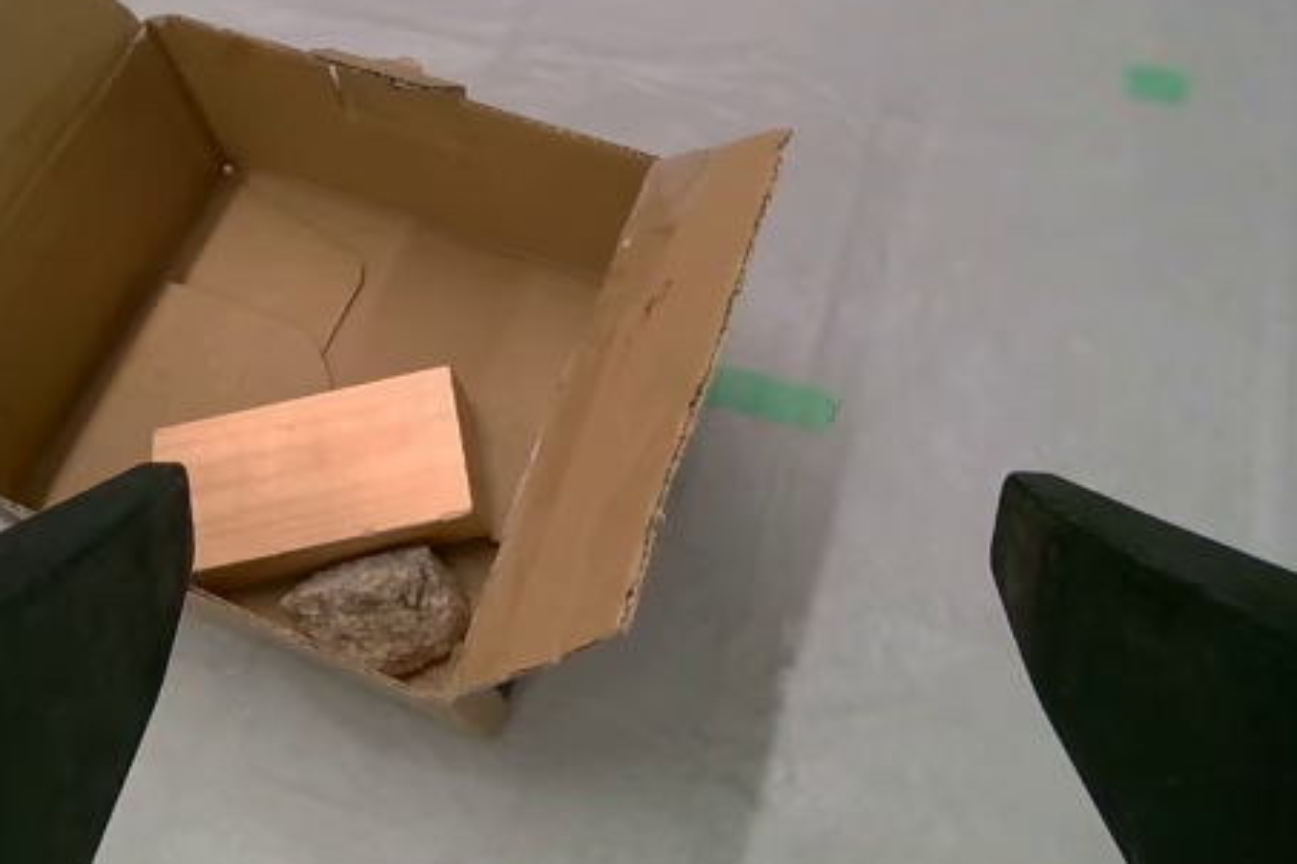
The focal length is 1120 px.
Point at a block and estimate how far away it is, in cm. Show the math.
Position in the image: (317, 480)
Edges: (301, 400), (336, 560)
Span in pixels = √((336 - 301)² + (560 - 400)²) = 164 px
Physical span ≈ 6.3 cm
Depth = focal length × physical span / span in pixels = 1120 × 6.3 / 164 = 43.0 cm
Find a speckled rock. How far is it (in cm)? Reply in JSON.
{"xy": [385, 609], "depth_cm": 40.8}
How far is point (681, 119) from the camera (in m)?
0.539
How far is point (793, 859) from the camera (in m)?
0.381
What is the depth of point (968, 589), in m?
0.421
